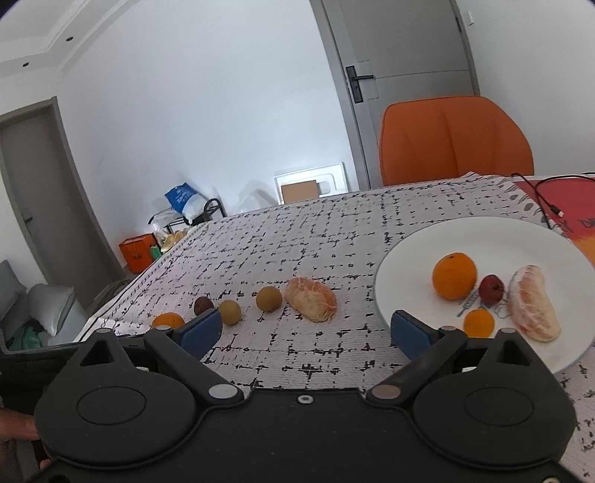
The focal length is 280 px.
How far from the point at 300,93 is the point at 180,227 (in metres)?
1.342

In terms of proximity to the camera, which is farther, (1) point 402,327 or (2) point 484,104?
(2) point 484,104

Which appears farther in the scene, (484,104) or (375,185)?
(375,185)

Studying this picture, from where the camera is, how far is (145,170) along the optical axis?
1988mm

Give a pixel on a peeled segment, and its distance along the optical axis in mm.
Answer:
(533, 303), 158 mm

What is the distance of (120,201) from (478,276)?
2.769 metres

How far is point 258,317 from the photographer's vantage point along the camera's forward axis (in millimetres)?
283

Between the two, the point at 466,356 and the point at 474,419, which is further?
the point at 466,356

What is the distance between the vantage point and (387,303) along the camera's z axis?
20.3 centimetres

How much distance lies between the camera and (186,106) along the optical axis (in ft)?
5.504

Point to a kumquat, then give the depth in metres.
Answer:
(479, 322), 0.168 metres

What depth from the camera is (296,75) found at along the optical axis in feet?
4.826

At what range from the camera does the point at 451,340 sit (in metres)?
0.077

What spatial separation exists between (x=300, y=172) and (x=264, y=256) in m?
1.469

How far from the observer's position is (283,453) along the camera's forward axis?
0.039m

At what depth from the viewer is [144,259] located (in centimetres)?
223.9

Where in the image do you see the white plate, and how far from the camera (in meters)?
(528, 238), 0.216 meters

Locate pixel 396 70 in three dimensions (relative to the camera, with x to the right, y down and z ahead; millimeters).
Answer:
(534, -1029, 1329)

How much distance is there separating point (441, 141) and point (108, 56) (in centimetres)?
258.6

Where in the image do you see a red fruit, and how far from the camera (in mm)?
(491, 290), 190 mm

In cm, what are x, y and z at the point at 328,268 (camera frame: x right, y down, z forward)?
(2.6, 2.6, 32.3)
